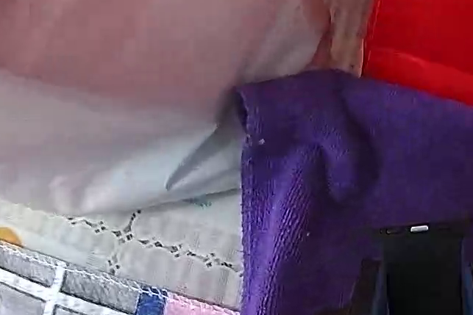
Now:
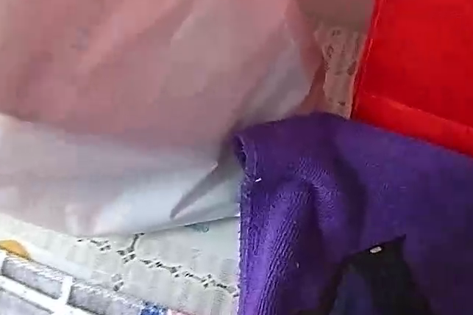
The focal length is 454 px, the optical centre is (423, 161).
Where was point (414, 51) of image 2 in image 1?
out of view
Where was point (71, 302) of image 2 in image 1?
[64, 289]
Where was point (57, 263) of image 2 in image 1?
[50, 249]
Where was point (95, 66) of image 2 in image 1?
[71, 5]
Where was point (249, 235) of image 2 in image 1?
[252, 207]
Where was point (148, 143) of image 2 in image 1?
[136, 101]
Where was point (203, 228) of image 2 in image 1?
[204, 202]
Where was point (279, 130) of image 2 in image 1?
[285, 88]
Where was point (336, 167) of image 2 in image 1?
[347, 127]
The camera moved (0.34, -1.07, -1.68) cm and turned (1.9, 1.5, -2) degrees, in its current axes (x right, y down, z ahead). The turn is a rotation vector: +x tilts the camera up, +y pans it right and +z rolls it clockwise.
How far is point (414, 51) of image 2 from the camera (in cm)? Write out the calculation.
Same point in image 1: out of view, so can't triangulate
Depth ≈ 16.8 cm
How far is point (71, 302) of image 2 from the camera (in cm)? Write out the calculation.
Same point in image 1: (64, 289)
Lens distortion: too large to triangulate
Depth ≈ 14.8 cm
